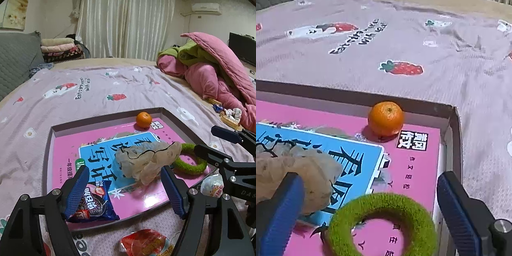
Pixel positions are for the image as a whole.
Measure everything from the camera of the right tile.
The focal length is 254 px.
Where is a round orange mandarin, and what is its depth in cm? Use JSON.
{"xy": [385, 119], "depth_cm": 26.7}
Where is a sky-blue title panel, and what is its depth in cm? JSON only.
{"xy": [357, 160], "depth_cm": 24.7}
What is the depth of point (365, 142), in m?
0.270
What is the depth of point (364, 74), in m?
0.424
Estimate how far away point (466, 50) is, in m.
0.530
